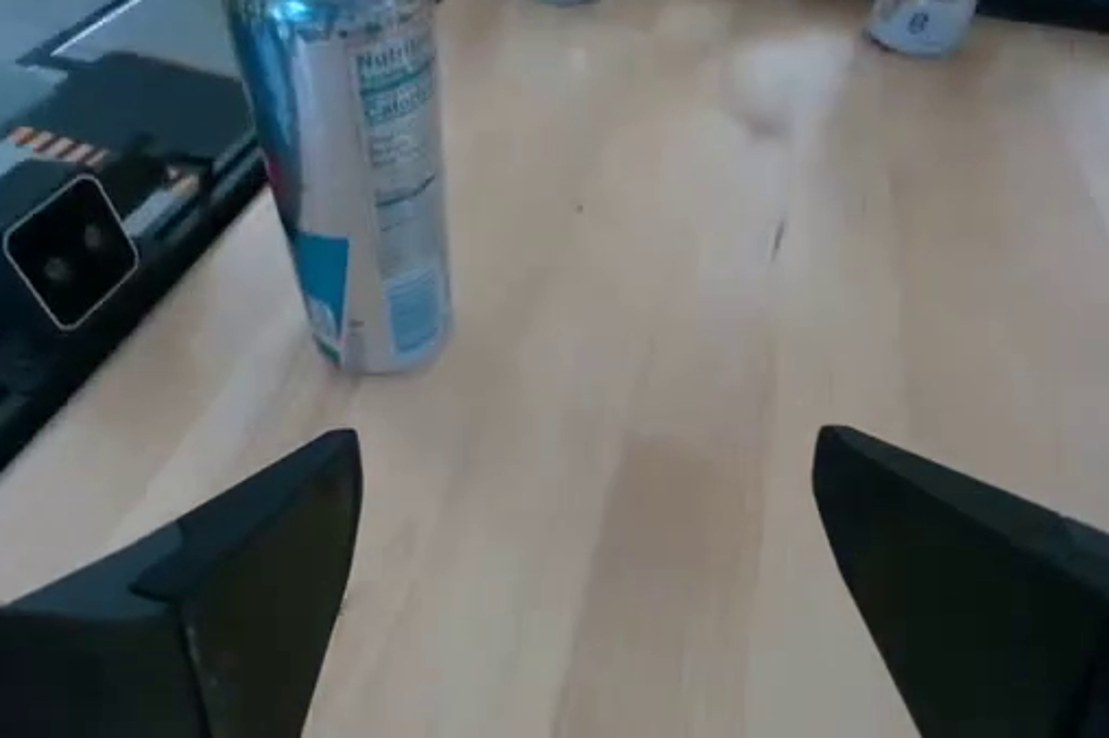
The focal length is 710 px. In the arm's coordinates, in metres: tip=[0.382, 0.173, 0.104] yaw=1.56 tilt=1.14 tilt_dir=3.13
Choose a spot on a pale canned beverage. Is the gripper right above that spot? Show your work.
Pale canned beverage: at (907, 29)
Spot straight below the gripper: (554, 704)
Offset right in the picture: about 0.221 m
Offset up in the picture: about 0.369 m
Picture right, in the arm's axes = (cos(yaw), sin(yaw)) = (cos(1.56), sin(1.56)) = (0.011, 1.000)
Picture up, in the arm's axes = (-sin(yaw), cos(yaw)) = (-1.000, 0.011)
Move = offset right * picture right + offset up * picture up = 0.221 * (0.011, 1.000) + 0.369 * (-1.000, 0.011) = (-0.367, 0.225) m
New position = tip + move = (0.382, 0.173) + (-0.367, 0.225) = (0.015, 0.398) m
Distance to move = sqrt((-0.367)^2 + 0.225^2) = 0.430 m
Lined up (within 0.02 m)? 0.430 >= 0.02, so no
